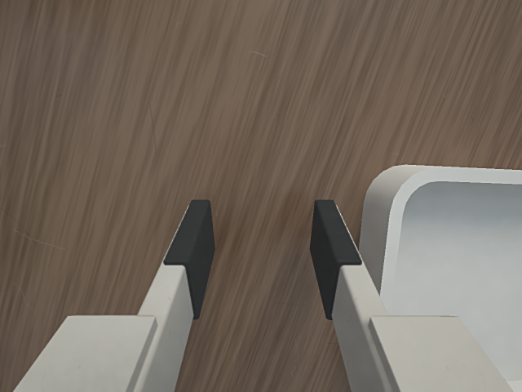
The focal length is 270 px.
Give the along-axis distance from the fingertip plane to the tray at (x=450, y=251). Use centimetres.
Measured along the approach axis, the fingertips are short of the tray at (x=450, y=251) by 0.9 cm.

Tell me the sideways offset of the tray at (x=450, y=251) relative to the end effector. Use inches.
For the fingers to line up with the tray at (x=450, y=251), the hand should shift 3.1 in to the right.

